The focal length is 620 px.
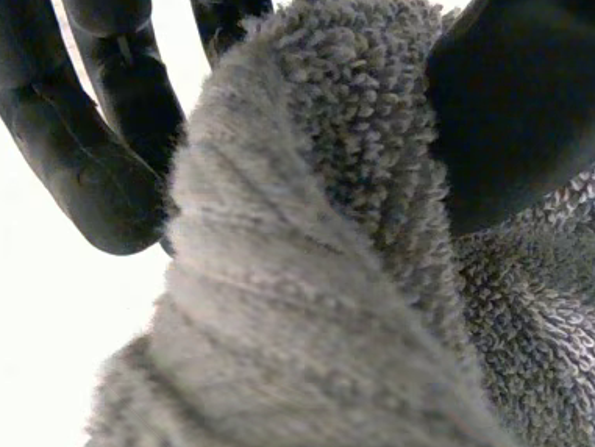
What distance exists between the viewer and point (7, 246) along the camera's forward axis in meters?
0.582

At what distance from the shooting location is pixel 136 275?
2.081ft

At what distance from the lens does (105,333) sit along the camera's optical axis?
2.022ft

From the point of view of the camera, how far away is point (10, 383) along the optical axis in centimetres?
57.7

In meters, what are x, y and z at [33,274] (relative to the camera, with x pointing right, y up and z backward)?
(-0.254, -0.049, -0.591)

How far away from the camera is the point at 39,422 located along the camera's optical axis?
58.5 cm

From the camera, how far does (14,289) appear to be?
583mm

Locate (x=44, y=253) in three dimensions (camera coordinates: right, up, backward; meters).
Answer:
(-0.245, -0.030, -0.596)

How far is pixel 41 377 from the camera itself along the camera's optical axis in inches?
23.17

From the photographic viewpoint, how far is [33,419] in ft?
1.915

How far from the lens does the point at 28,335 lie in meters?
0.586
